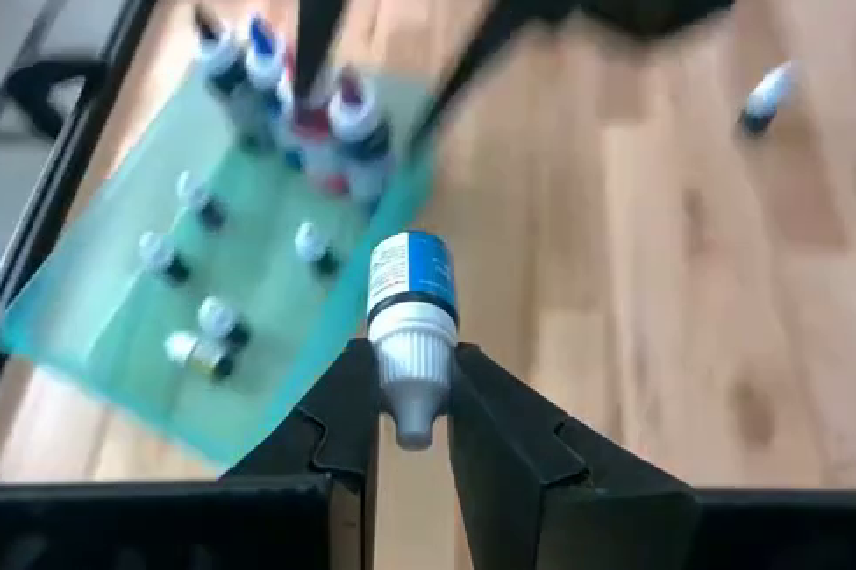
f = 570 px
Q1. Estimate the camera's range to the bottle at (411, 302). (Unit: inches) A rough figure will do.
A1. Approximately 4in.

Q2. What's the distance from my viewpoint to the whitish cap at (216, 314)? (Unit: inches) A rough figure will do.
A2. It's roughly 13in from the lens.

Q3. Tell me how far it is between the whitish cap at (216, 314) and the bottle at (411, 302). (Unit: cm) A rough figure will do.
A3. Looks like 25cm.

